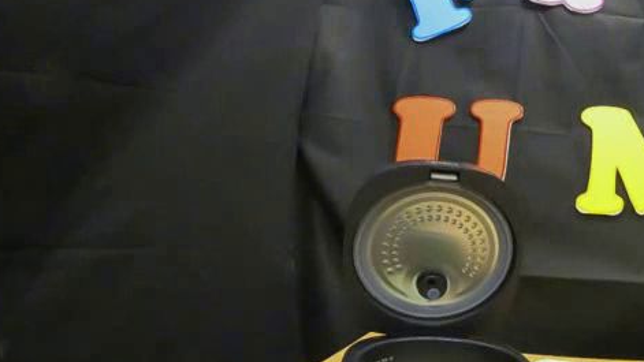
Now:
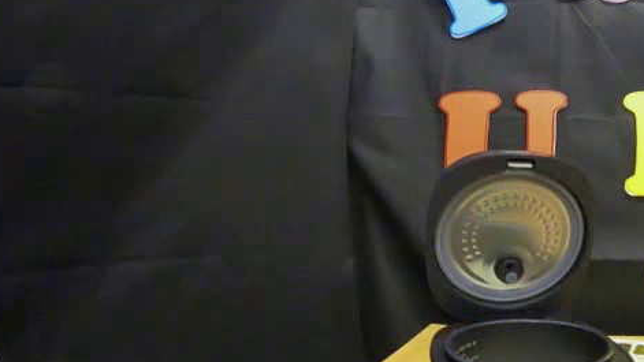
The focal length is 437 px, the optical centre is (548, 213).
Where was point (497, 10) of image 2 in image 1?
[461, 15]
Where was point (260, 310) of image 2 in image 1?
[201, 307]
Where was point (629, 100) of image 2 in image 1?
[587, 114]
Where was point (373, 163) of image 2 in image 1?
[322, 164]
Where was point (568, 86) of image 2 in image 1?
[525, 97]
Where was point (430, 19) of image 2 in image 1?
[393, 21]
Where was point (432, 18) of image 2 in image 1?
[396, 20]
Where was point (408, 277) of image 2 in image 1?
[349, 282]
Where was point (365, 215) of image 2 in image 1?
[312, 216]
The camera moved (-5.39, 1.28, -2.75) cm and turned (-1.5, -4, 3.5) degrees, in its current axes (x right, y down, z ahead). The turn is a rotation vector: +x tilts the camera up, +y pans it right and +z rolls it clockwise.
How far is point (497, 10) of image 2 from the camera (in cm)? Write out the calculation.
Match in image 1: (461, 15)
Lens distortion: too large to triangulate
Depth: about 103.9 cm
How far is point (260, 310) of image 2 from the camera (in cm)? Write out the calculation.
Match in image 1: (201, 307)
Lens distortion: too large to triangulate
Depth: about 79.2 cm
